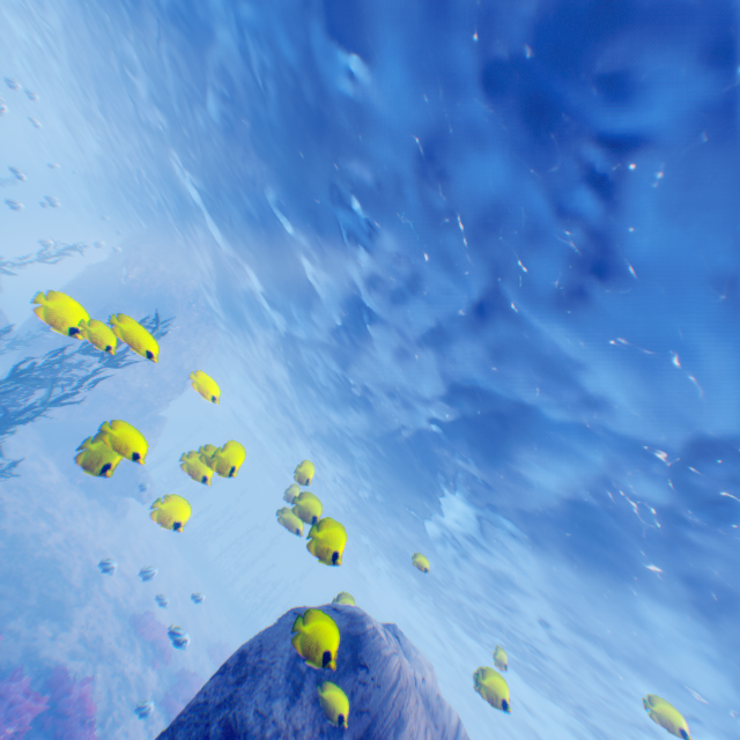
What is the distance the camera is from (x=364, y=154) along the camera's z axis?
900 centimetres

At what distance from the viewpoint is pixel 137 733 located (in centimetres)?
1131

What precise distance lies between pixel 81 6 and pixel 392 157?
702 inches

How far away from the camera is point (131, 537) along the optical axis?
2444cm

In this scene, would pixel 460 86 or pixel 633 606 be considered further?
pixel 633 606

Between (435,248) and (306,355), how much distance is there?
11360 millimetres

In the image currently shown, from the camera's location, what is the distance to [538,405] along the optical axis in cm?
946

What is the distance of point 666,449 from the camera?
7.59 m

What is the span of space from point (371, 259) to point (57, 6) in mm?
21130

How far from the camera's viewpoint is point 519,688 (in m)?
24.7

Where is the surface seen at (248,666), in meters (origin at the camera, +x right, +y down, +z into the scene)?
(-1.67, 4.06, 5.07)

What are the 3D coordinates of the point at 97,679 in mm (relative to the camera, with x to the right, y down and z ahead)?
(-8498, 9652, 11547)

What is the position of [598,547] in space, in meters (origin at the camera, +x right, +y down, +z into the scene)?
(6.70, 5.21, 10.85)

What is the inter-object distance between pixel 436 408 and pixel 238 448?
8.62 meters

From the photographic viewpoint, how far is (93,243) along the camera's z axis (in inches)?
2283

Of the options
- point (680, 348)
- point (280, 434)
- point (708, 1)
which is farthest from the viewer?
point (280, 434)

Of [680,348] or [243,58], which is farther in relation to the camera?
[243,58]

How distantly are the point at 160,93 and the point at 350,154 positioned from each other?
11145 millimetres

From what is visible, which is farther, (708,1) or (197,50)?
(197,50)

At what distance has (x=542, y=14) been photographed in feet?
17.3

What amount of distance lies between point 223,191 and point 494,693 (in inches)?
702

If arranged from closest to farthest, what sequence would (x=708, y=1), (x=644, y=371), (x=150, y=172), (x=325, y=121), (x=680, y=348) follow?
(x=708, y=1)
(x=680, y=348)
(x=644, y=371)
(x=325, y=121)
(x=150, y=172)

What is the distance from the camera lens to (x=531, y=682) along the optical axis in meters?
22.2
